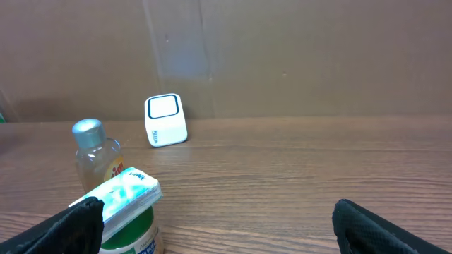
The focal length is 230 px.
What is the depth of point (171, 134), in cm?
52.7
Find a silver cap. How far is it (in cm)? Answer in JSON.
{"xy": [88, 134], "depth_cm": 25.6}
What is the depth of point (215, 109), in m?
0.654
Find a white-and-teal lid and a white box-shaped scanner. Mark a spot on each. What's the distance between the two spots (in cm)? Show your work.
White-and-teal lid: pixel (128, 212), depth ≈ 21.8 cm
White box-shaped scanner: pixel (166, 120), depth ≈ 52.1 cm
Offset in the image plane ≈ 10.4 cm
Depth offset = 52.1 - 21.8 = 30.3 cm
Distance = √(offset in the image plane² + depth offset²) = √(10.4² + 30.3²) = 32.0 cm
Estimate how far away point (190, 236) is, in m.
0.304
